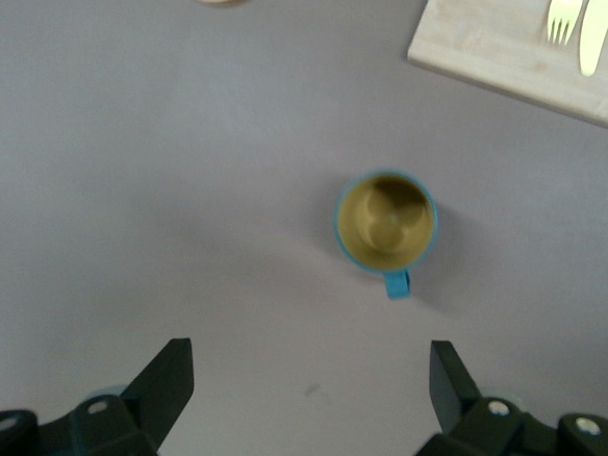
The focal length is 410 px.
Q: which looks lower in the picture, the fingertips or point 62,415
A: point 62,415
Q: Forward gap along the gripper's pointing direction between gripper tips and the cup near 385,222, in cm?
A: 25.0 cm
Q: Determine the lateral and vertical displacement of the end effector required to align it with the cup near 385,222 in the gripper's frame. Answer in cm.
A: 6.0 cm right; 2.9 cm up
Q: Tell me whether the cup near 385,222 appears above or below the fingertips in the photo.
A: above
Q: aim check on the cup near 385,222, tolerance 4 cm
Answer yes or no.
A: no
